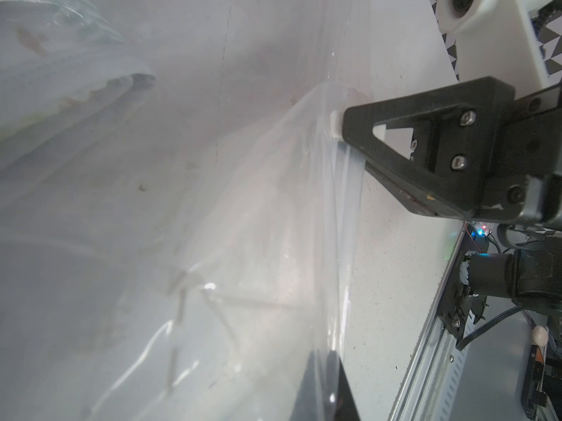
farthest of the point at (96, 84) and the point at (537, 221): The point at (96, 84).
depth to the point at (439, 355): 31 centimeters.
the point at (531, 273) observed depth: 25 centimeters.
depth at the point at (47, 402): 13 centimeters.
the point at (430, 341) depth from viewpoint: 31 centimeters.
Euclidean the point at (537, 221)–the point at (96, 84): 23 centimeters.
